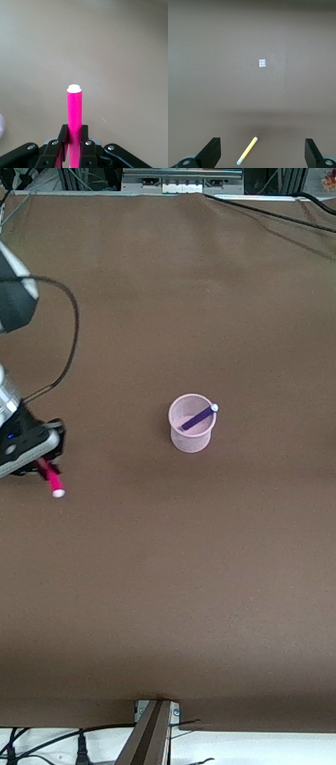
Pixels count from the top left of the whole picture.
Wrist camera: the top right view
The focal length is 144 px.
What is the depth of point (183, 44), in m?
0.555
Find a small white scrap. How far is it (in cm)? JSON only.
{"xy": [261, 62], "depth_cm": 56.0}
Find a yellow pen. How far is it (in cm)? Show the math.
Location: (247, 150)
Edges: (237, 164), (257, 136)
Size in pixels = √((257 − 237)² + (164 − 136)²) = 34 px
Physical size ≈ 13.8 cm
Depth = focal length × physical size ÷ size in pixels = 144 × 13.8 ÷ 34 = 58.4 cm
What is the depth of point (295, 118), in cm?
57.0
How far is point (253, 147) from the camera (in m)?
0.573
